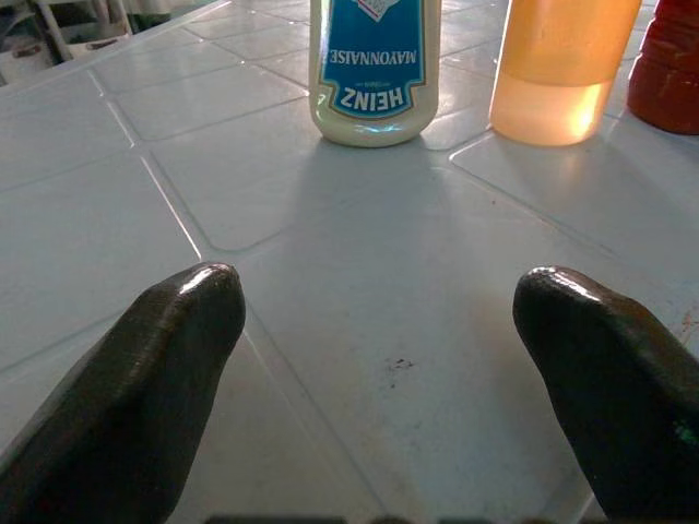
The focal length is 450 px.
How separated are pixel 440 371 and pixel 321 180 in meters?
0.109

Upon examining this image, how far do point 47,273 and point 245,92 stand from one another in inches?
6.85

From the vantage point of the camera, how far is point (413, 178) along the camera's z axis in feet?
0.638

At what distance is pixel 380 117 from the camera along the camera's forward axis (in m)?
0.199

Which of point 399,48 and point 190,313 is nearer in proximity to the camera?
point 190,313

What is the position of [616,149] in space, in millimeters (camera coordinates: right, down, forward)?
(126, -54, 213)

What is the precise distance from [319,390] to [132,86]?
0.275m

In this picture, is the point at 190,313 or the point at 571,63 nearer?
the point at 190,313

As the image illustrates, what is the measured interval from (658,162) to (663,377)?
18.0 centimetres

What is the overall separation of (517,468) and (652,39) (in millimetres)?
223

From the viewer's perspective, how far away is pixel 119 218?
0.170m

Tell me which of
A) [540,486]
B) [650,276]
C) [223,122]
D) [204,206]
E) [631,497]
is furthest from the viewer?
[223,122]

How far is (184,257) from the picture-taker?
0.152m

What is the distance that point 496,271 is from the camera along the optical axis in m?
0.142

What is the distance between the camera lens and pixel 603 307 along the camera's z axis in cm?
7.4

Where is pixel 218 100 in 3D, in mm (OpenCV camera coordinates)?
(-81, -96, 267)

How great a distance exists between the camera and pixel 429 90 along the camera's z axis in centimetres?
20.0

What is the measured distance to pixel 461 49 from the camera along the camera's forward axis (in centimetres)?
33.7

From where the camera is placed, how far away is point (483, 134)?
0.740ft

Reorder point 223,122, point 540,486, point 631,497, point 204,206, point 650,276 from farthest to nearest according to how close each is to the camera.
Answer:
point 223,122 > point 204,206 > point 650,276 > point 540,486 > point 631,497

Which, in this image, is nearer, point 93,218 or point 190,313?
point 190,313

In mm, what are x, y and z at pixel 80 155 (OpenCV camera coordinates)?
(-132, -51, 215)
